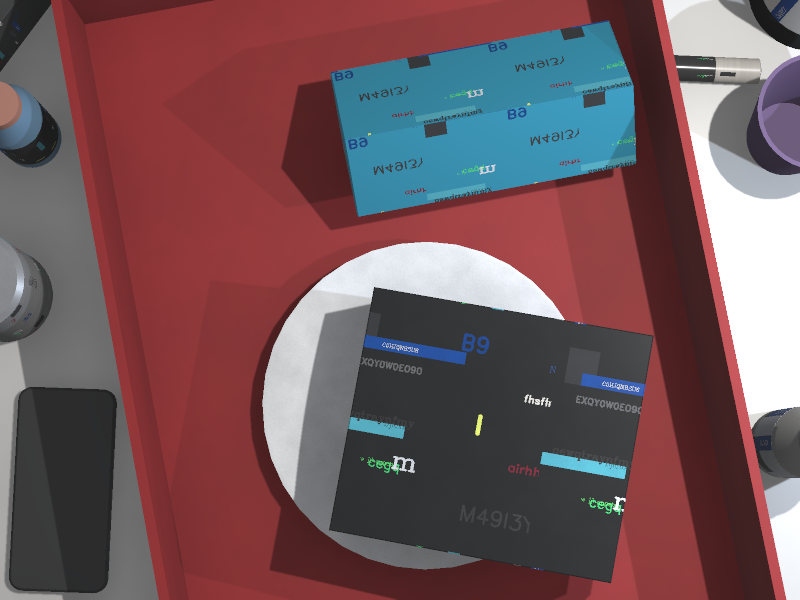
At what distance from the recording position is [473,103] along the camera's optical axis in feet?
4.364

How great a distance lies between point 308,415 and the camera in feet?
4.575

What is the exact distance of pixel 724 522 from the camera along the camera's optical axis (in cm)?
140.1

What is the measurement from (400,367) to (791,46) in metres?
0.384

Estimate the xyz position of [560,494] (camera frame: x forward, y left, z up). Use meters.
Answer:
(1.292, -0.105, -0.127)

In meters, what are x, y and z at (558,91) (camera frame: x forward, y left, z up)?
(1.329, -0.107, 0.141)

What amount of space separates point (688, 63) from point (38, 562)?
1.911ft

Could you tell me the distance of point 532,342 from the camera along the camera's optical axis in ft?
4.278

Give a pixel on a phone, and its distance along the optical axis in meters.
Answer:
(63, 490), 1.393 meters

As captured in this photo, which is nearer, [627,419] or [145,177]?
[627,419]

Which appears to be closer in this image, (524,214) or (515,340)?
(515,340)

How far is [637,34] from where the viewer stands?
4.581ft

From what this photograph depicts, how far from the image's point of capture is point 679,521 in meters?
1.401

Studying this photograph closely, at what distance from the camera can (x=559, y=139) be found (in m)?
1.348

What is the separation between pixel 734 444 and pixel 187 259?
408 mm

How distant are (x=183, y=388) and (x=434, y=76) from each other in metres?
0.285

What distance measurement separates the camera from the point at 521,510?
129.3 centimetres

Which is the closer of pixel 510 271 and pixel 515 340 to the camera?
pixel 515 340

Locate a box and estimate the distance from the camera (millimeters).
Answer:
(492, 434), 1300 millimeters
